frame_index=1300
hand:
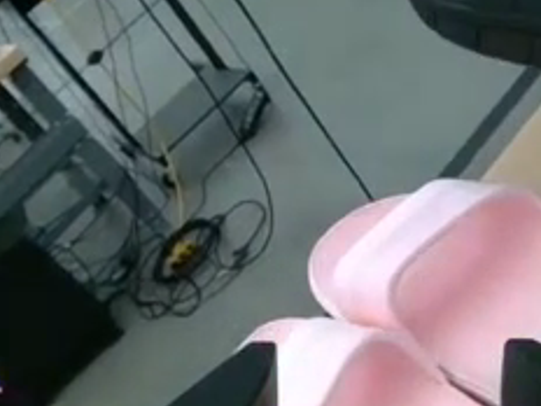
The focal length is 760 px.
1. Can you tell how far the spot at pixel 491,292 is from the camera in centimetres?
34.0cm
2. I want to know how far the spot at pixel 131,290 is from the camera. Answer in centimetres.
262.1cm
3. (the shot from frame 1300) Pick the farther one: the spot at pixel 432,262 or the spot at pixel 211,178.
the spot at pixel 211,178
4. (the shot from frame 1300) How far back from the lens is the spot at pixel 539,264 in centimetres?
33.8cm
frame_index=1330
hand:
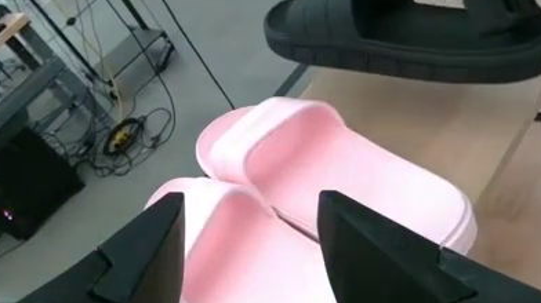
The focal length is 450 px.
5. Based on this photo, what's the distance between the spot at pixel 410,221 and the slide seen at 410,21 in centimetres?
15.6cm
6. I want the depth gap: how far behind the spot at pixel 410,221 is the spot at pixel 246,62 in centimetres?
222.6cm
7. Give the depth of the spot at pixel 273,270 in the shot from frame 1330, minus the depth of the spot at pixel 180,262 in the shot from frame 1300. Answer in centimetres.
-221.8cm
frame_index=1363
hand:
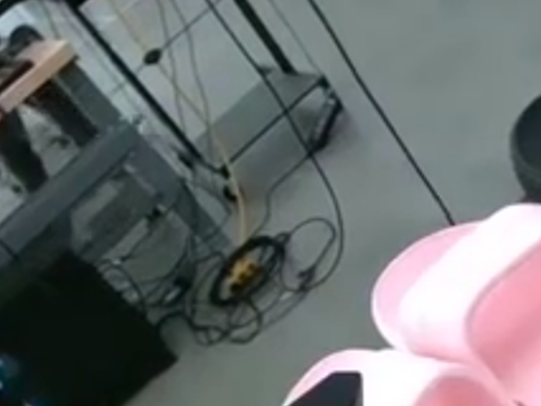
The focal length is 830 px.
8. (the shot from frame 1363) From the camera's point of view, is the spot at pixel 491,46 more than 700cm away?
no
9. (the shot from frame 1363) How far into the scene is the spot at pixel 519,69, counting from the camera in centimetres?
260.9cm
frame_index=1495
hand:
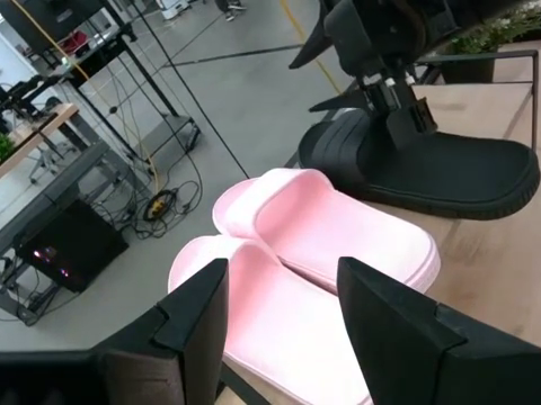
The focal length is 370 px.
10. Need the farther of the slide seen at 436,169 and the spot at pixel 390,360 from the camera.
the slide seen at 436,169
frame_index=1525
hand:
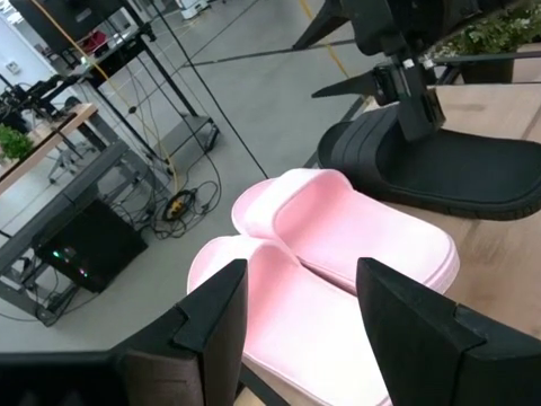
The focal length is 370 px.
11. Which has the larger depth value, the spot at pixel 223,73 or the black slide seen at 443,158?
the spot at pixel 223,73
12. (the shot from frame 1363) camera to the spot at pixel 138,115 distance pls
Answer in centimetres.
300.9cm
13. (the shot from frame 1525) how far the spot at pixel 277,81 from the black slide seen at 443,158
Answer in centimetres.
304.8cm
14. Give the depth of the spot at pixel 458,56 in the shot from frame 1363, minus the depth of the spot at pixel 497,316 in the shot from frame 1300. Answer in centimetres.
257.6cm
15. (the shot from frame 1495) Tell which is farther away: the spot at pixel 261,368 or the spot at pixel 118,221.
the spot at pixel 118,221
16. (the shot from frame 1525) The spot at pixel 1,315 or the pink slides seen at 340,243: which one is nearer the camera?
the pink slides seen at 340,243
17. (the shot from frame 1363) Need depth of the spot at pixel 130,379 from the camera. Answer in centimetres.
249.3cm
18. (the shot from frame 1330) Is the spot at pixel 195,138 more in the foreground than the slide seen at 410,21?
no
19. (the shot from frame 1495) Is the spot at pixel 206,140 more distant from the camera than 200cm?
yes
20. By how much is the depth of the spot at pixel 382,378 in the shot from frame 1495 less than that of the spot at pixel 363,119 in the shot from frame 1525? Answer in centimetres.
31.0cm
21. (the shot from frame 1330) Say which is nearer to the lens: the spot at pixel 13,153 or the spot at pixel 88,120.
the spot at pixel 13,153
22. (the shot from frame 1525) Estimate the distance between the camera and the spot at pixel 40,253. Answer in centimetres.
207.9cm
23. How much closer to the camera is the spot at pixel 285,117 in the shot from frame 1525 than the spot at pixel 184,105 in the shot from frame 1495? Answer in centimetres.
89.1cm
